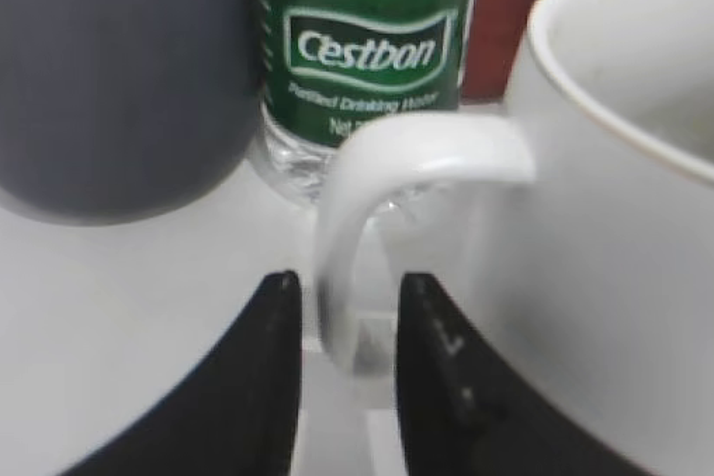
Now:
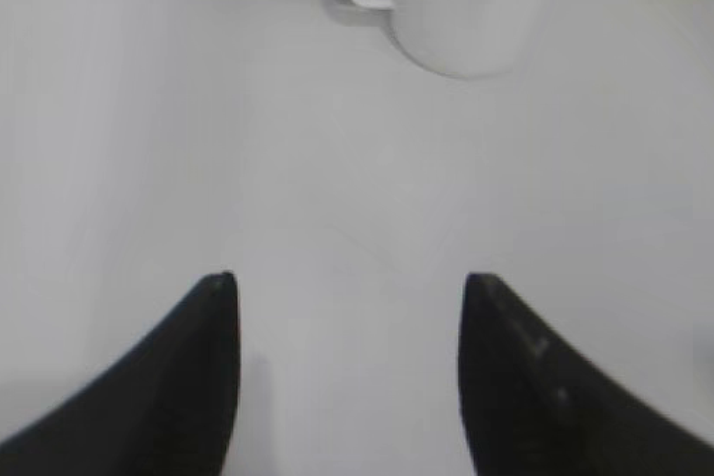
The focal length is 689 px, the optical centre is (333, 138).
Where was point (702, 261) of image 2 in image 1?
out of view
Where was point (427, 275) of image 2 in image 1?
out of view
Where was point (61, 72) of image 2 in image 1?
out of view
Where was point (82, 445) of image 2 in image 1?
on the gripper
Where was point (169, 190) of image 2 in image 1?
out of view
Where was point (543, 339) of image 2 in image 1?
on the gripper
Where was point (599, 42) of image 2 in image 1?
out of view
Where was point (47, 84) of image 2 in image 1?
out of view
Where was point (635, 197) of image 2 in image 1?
out of view
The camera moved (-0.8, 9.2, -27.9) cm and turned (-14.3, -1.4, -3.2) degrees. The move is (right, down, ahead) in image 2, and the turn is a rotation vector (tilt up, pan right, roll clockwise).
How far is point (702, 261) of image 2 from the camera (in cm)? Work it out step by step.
Same point in image 1: out of view, so can't triangulate
Depth by eye ≈ 33.6 cm
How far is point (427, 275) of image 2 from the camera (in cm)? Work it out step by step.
Same point in image 1: out of view, so can't triangulate
Depth by eye ≈ 32.4 cm
